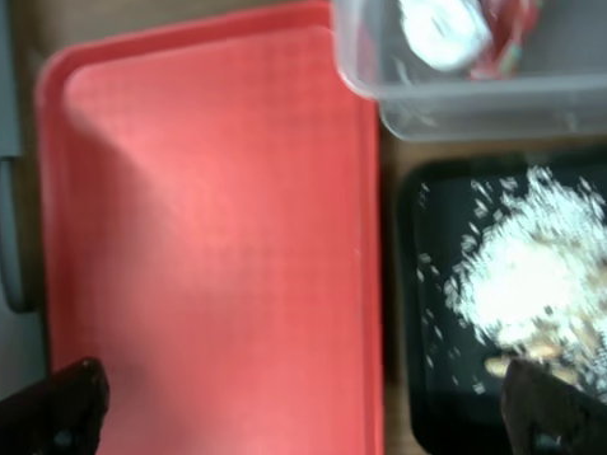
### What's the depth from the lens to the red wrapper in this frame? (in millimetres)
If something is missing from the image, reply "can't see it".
242 mm

